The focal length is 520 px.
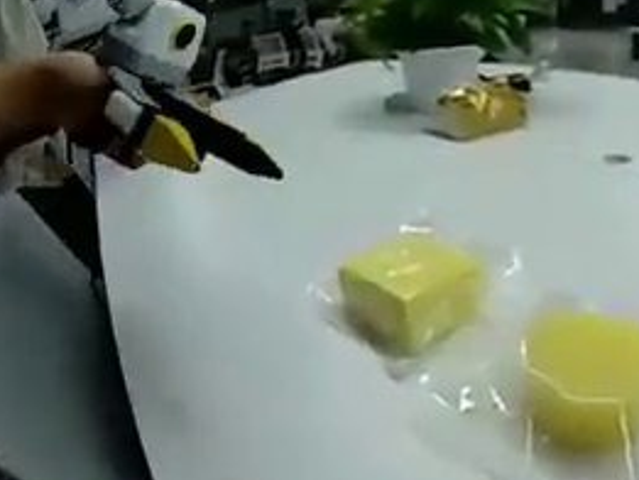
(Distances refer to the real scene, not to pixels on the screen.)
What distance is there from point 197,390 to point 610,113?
2.593 ft

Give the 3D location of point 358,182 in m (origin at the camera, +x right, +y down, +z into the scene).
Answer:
(0.049, -0.074, 0.672)

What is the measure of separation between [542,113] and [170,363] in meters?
0.75

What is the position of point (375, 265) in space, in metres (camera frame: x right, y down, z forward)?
(0.040, 0.018, 0.365)

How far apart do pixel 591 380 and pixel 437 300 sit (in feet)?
0.41

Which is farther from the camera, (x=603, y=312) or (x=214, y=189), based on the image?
(x=214, y=189)

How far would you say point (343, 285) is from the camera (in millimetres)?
380

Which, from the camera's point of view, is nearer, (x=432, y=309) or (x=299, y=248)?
(x=432, y=309)

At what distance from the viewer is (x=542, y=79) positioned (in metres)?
1.12

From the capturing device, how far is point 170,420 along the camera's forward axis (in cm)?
33.9

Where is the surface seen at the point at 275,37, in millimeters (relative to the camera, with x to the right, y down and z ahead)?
(-577, -2070, 5128)

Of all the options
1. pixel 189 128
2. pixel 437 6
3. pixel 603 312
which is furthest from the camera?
pixel 437 6

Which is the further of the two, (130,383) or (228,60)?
(228,60)

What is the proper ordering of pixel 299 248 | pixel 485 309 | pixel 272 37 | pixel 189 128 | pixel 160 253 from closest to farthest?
pixel 485 309 → pixel 189 128 → pixel 299 248 → pixel 160 253 → pixel 272 37

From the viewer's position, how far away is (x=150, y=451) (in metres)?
0.31

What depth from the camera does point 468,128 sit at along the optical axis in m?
0.74

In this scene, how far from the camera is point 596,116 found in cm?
77.3

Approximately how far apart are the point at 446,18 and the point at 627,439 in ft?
2.60

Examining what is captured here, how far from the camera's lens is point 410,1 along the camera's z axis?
32.99 inches

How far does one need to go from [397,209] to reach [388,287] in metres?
0.24

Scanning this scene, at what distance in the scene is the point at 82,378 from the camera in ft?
1.26

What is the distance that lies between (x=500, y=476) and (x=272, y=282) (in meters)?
0.29

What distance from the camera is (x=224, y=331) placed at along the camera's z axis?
423 mm
